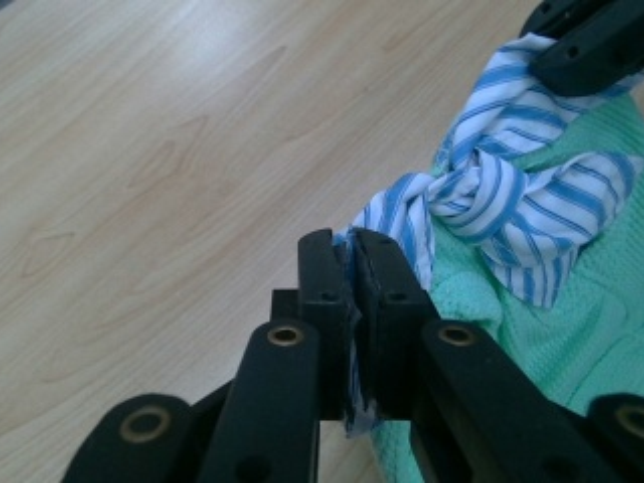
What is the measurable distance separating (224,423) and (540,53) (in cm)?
12.7

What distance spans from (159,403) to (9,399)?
17.7cm

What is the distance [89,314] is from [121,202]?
2.43 inches

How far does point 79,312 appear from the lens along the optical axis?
0.202m

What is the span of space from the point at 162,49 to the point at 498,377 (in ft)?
0.940

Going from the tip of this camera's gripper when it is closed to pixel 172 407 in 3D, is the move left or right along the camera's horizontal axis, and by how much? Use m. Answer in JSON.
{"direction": "left", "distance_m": 0.024}

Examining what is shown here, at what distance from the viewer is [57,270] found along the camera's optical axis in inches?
8.30

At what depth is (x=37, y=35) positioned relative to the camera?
11.08 inches

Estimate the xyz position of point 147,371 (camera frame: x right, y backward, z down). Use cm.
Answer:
(-7.8, -19.1, 5.8)

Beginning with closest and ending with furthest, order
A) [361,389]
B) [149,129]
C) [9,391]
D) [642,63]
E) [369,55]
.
[361,389]
[642,63]
[9,391]
[149,129]
[369,55]

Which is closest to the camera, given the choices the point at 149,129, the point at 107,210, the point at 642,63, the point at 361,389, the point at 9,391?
the point at 361,389

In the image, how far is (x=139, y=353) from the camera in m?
0.194

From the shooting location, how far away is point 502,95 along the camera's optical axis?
0.124 meters

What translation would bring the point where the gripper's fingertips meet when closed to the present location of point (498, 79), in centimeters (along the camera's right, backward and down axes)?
(4.6, -1.1, -5.3)

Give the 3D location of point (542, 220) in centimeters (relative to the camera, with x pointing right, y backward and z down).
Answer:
(6.8, -13.9, -0.7)

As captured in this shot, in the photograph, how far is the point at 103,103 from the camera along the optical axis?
256mm

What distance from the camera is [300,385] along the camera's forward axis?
0.061m

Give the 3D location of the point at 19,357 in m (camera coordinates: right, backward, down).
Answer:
(-0.140, -0.193, 0.054)

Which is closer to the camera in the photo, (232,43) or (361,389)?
(361,389)

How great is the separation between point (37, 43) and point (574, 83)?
31.4cm

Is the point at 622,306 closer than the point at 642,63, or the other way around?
the point at 642,63

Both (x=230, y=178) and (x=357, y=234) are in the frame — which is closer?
(x=357, y=234)

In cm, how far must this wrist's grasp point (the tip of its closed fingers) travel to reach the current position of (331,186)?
12.4

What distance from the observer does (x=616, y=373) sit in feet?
0.630

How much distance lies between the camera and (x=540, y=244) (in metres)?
0.139

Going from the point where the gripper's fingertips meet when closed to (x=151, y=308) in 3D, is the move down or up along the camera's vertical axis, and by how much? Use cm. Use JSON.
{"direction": "down", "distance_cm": 2.5}

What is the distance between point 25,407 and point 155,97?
0.179 meters
